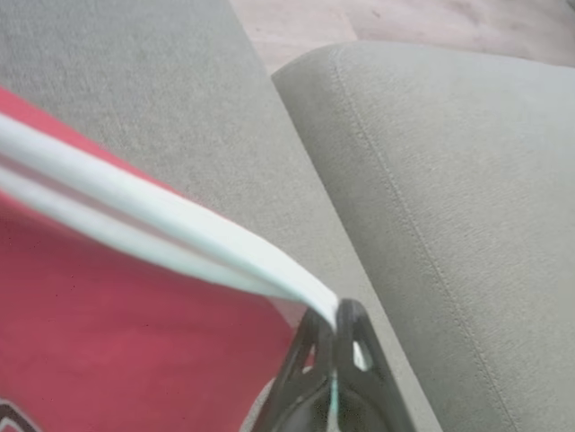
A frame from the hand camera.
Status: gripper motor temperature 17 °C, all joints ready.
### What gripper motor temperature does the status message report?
17 °C

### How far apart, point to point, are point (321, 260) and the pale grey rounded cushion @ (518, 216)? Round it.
Around 31 centimeters.

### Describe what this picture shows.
A dark gripper holds the white edge of a piece of red fabric above grey upholstered seating, with a pale wood-look floor at the top.

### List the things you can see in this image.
Red fabric with white trim, a dark gripper, grey upholstered seating and a pale floor.

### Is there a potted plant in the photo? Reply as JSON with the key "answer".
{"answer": "no"}

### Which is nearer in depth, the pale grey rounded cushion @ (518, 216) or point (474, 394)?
Point (474, 394) is in front.

